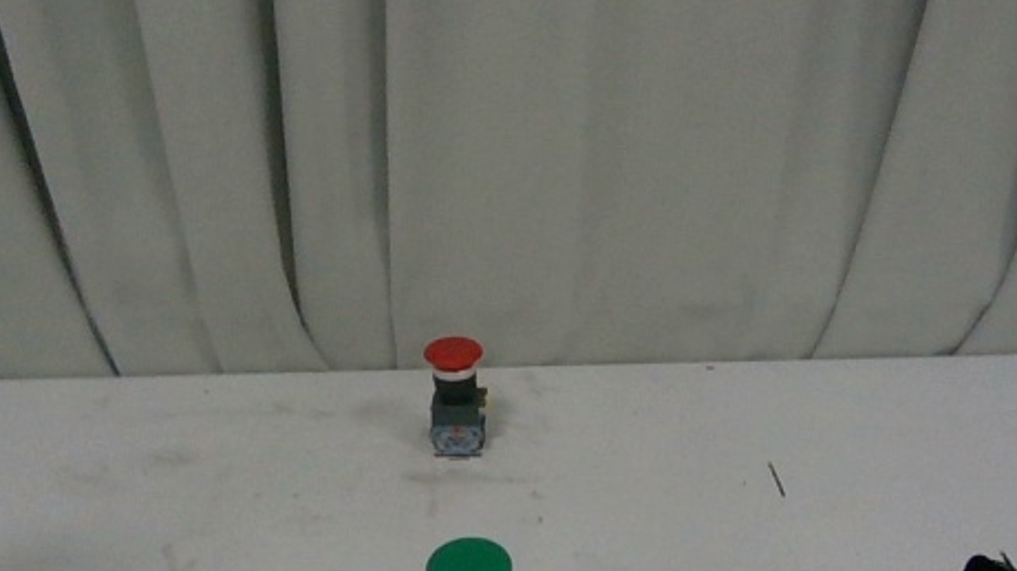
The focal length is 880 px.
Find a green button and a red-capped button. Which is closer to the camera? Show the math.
Green button: at (466, 569), depth ≈ 38.3 cm
Red-capped button: at (455, 351), depth ≈ 57.0 cm
Compare the depths: 38.3 < 57.0
Closer: green button
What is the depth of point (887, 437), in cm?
60.6
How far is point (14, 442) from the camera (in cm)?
62.7
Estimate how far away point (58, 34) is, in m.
0.54
